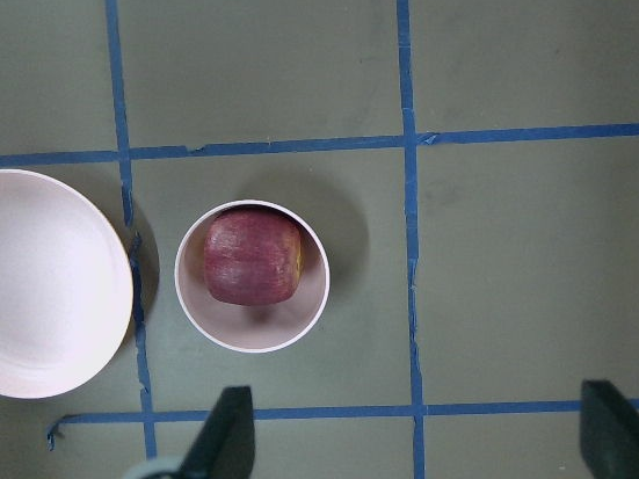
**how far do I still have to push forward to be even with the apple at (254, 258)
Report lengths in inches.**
Roughly 9.4 in.

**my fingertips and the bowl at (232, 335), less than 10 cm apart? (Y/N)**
N

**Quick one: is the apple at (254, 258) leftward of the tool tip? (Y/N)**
Y

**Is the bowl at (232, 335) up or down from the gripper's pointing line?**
Down.

